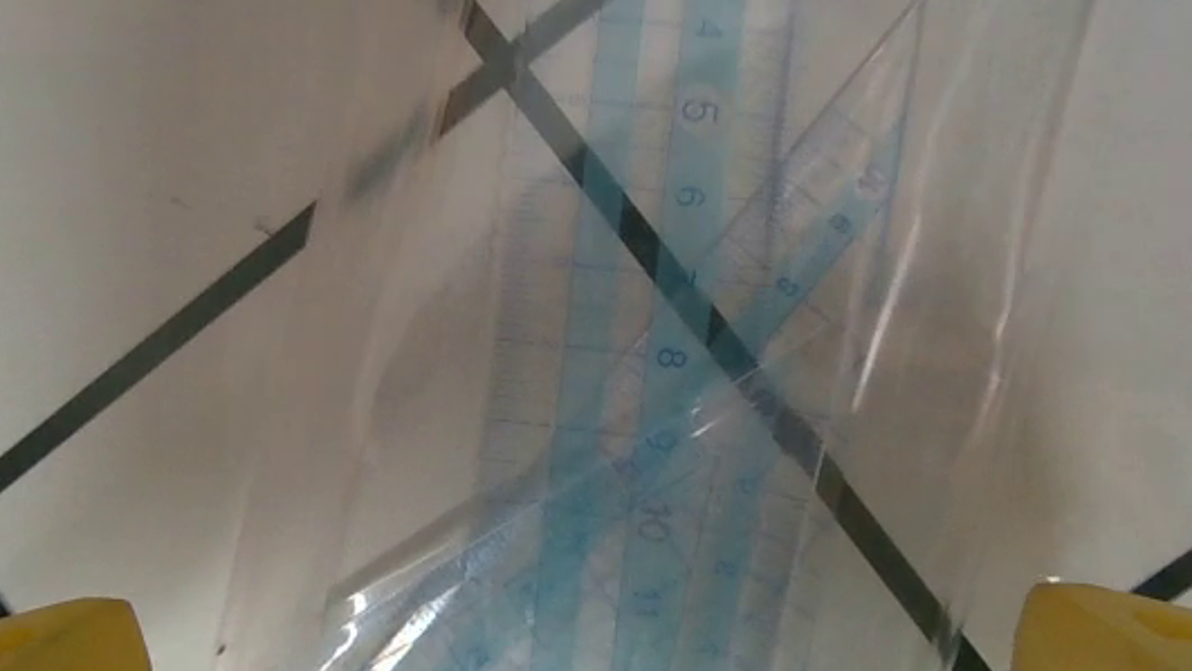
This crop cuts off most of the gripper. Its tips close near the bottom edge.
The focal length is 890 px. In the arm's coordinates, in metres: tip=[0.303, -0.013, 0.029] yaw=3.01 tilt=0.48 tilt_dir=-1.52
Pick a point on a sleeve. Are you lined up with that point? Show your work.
Sleeve: pixel (694, 443)
Spot straight below the gripper: (589, 588)
Gap right in the picture ≈ 0.014 m
Gap up in the picture ≈ 0.018 m
Picture right, in the arm's axes = (cos(yaw), sin(yaw)) = (cos(3.01), sin(3.01)) = (-0.991, 0.131)
Picture up, in the arm's axes = (-sin(yaw), cos(yaw)) = (-0.131, -0.991)
Move = gap right * picture right + gap up * picture up = 0.014 * (-0.991, 0.131) + 0.018 * (-0.131, -0.991) = (-0.016, -0.016) m
Target = tip + move = (0.303, -0.013) + (-0.016, -0.016) = (0.287, -0.029) m
Distance to move = sqrt((-0.016)^2 + (-0.016)^2) = 0.023 m
Lined up (within 0.02 m)? 0.023 >= 0.02, so no
